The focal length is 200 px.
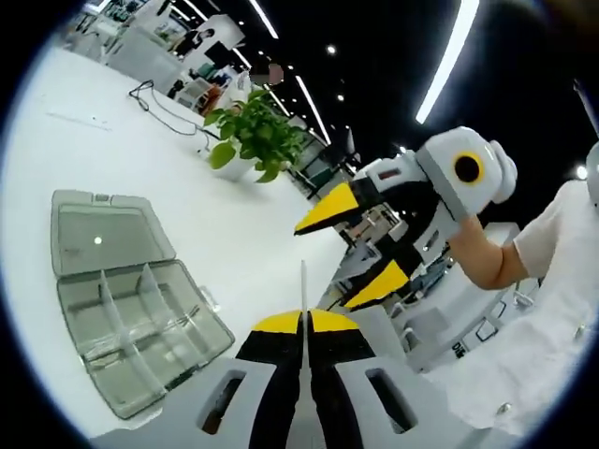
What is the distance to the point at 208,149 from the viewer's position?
676mm

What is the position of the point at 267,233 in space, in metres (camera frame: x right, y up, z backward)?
(-0.110, -0.030, -0.584)

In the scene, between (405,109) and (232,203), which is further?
(405,109)

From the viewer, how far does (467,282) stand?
1716mm

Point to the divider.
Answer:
[302, 285]

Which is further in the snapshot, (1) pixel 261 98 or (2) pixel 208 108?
(2) pixel 208 108

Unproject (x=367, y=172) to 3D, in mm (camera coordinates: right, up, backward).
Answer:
(49, 40, -145)

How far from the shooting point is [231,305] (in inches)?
10.71

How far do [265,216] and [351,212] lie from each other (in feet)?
1.856

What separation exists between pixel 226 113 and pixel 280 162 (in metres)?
0.250

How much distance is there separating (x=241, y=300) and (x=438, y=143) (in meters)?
0.337

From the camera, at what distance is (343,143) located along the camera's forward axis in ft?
7.145

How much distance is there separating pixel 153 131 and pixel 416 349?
2404mm

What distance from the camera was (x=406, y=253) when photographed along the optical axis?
129 millimetres

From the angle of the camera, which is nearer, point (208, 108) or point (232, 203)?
point (232, 203)

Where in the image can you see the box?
(103, 309)

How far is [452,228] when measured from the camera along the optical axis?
14.1 centimetres

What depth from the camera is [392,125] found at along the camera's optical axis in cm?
344.9

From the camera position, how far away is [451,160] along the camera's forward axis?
0.389 ft
